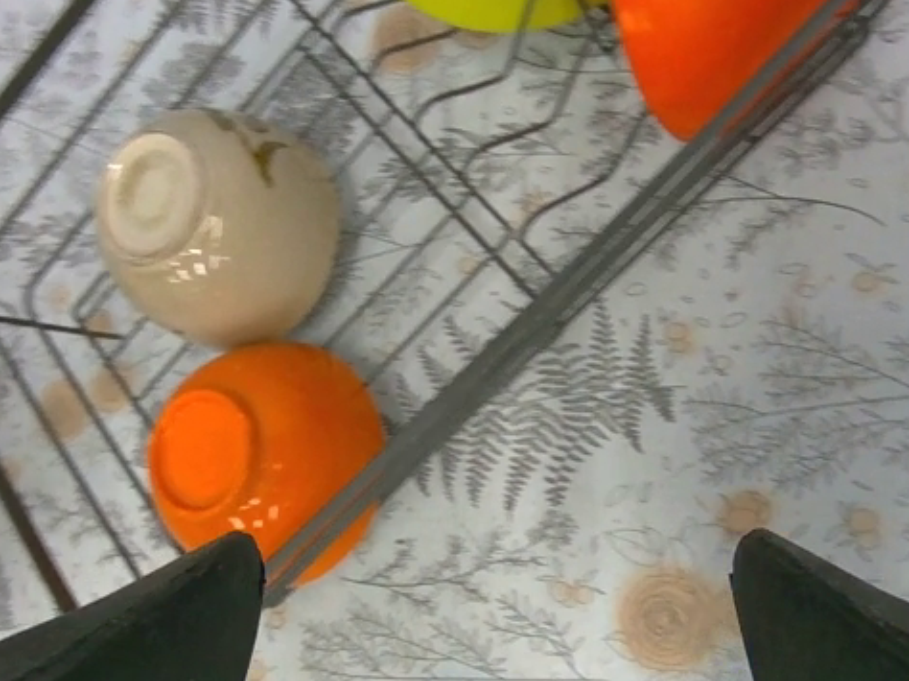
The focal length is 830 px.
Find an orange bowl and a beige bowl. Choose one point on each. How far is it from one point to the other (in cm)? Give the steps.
Orange bowl: pixel (269, 434), depth ≈ 34.3 cm
Beige bowl: pixel (219, 198), depth ≈ 35.0 cm
Difference in the image plane ≈ 10.3 cm
Depth difference = 35.0 - 34.3 = 0.7 cm
Straight-line distance = √(difference in the image plane² + depth difference²) = √(10.3² + 0.7²) = 10.3 cm
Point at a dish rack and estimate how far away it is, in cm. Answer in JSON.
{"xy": [518, 179], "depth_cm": 39.4}
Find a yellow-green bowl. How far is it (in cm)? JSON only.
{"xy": [472, 16], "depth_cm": 32.3}
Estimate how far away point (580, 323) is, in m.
0.378
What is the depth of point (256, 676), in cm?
42.4
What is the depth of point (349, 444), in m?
0.362
